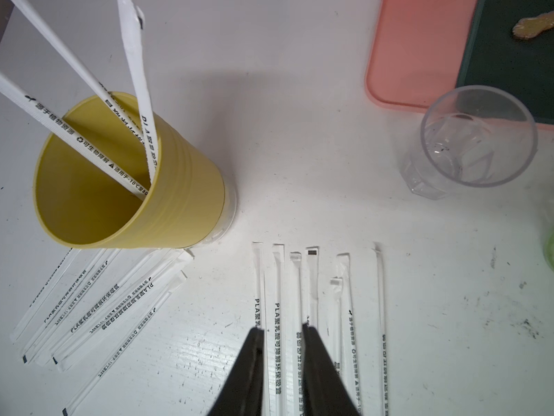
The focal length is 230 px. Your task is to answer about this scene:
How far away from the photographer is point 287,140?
318mm

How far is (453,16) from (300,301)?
1.287ft

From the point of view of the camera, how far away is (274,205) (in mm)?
307

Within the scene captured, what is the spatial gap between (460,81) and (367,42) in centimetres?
12.6

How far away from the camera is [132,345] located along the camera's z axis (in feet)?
1.031

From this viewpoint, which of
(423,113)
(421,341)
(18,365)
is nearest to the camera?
(421,341)

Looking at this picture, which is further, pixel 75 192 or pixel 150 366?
pixel 150 366

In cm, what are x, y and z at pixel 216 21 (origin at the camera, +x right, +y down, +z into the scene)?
(-9.9, -28.4, 37.9)

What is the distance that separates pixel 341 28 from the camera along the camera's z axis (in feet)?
1.084

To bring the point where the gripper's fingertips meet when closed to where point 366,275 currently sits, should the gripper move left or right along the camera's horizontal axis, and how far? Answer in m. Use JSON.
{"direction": "right", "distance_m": 0.102}

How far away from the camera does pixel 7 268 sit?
0.380 meters

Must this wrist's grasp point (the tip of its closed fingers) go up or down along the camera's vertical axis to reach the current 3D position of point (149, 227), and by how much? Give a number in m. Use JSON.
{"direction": "up", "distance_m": 0.036}

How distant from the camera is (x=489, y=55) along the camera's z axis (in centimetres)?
27.7

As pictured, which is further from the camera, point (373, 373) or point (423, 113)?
point (423, 113)

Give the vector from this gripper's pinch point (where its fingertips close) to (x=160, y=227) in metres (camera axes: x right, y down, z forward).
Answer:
(-0.095, -0.035, 0.093)

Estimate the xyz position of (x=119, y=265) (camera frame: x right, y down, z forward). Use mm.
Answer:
(-226, 77, 338)

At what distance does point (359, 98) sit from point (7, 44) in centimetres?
70.5

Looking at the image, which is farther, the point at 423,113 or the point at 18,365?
the point at 18,365

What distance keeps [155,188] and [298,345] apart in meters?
0.222

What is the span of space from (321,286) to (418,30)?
33.5cm

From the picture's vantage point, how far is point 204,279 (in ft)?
1.014

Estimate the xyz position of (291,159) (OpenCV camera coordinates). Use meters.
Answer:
(0.019, -0.061, 0.313)

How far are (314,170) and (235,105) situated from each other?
0.150 m

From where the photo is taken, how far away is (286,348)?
274 millimetres

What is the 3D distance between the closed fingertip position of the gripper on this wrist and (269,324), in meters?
0.204

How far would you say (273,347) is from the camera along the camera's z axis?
27.8cm

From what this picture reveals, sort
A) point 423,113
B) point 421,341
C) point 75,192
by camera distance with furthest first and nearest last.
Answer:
point 423,113
point 421,341
point 75,192
